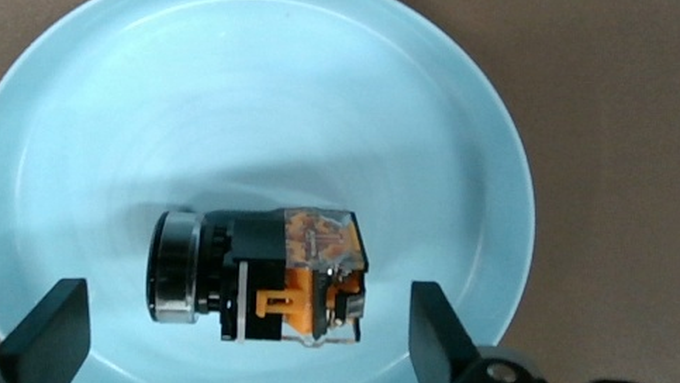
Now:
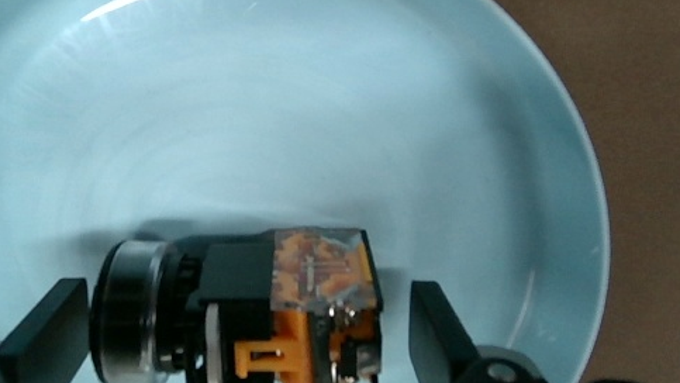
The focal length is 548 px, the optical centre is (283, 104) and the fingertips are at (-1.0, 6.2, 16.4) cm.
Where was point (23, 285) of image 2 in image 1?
[74, 245]
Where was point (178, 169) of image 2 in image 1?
[211, 157]
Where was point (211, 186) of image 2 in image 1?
[237, 171]
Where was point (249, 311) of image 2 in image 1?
[270, 268]
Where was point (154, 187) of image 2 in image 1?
[191, 170]
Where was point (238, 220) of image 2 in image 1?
[255, 199]
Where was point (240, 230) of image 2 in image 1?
[256, 205]
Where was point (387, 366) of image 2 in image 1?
[368, 313]
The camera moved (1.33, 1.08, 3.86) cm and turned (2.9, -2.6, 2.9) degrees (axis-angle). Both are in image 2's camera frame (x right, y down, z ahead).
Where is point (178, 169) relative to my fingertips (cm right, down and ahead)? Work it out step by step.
In image 1: (211, 157)
Lens distortion: small
Without the rotation = (211, 157) rotated by (-2.9, 2.6, -2.9) degrees = (239, 188)
Disparity in x = 239 - 178 = 61 px
Pixels from centre = 239 - 283 = -44 px
Depth = (focal length * move right - pixels from centre * move ahead) / disparity = (548 * 1.33 - (-44) * 3.86) / 61 = (728.84 - (-169.84)) / 61 = 898.68 / 61 = 14.7 cm
Right of the camera = (x - centre x) * depth / focal length = (178 - 283) * 14.7 / 548 = -2.8 cm
Down from the camera = (y - centre y) * depth / focal length = (169 - 104) * 14.7 / 548 = 1.7 cm
From the fingertips = (right, down, depth) - fingertips = (-2.8, 1.7, 14.7) - (-1.0, 6.2, 16.4) = (-1.8, -4.5, -1.7) cm
Between the fingers? no
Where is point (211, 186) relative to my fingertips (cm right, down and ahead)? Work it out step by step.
In image 1: (237, 171)
Lens distortion: small
Without the rotation = (237, 171) rotated by (-2.9, 2.6, -2.9) degrees = (266, 201)
Disparity in x = 266 - 211 = 55 px
Pixels from centre = 266 - 283 = -17 px
Depth = (focal length * move right - pixels from centre * move ahead) / disparity = (548 * 1.33 - (-17) * 3.86) / 55 = (728.84 - (-65.62)) / 55 = 794.46 / 55 = 14.4 cm
Right of the camera = (x - centre x) * depth / focal length = (211 - 283) * 14.4 / 548 = -1.9 cm
Down from the camera = (y - centre y) * depth / focal length = (186 - 104) * 14.4 / 548 = 2.2 cm
From the fingertips = (right, down, depth) - fingertips = (-1.9, 2.2, 14.4) - (-1.0, 6.2, 16.4) = (-0.9, -4.0, -2.0) cm
Between the fingers? no
